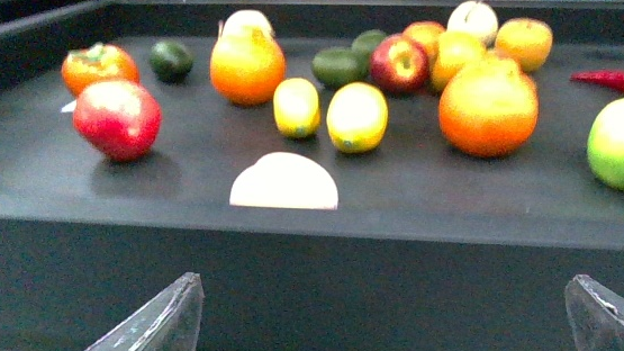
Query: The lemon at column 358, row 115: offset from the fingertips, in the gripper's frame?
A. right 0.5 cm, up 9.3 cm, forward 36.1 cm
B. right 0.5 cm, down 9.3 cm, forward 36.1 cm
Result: B.
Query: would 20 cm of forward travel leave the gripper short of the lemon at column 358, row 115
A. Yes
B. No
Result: A.
